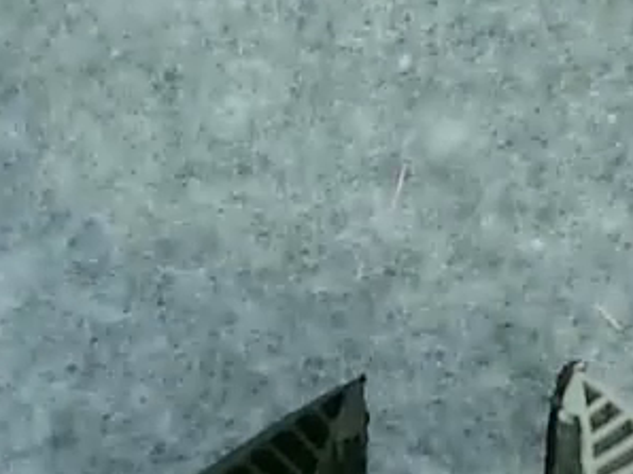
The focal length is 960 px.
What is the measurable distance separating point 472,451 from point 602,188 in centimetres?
4.0

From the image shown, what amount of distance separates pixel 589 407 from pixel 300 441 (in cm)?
3.5

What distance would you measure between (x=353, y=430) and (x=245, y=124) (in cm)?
4.7

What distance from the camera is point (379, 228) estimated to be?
132 millimetres

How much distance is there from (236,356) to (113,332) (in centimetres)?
1.8

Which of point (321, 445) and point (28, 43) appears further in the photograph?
point (28, 43)

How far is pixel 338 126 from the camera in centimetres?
13.6

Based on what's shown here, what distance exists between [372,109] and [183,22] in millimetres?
31

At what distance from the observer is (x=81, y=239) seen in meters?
0.141

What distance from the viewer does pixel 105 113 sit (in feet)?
0.467

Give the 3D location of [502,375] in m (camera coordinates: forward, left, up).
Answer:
(0.128, -0.025, -0.019)

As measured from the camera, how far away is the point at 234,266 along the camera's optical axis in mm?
136

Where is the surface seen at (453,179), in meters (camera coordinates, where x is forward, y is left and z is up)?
(0.133, -0.019, 0.008)

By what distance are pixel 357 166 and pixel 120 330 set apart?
41 millimetres

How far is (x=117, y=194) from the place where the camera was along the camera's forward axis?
5.54 inches

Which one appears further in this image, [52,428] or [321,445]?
[52,428]

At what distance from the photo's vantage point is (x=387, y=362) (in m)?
0.131

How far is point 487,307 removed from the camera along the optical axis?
5.05 inches

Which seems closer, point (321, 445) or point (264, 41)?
point (321, 445)

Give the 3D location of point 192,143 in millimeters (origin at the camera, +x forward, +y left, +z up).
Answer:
(140, 18, 13)

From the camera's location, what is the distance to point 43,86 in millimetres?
145
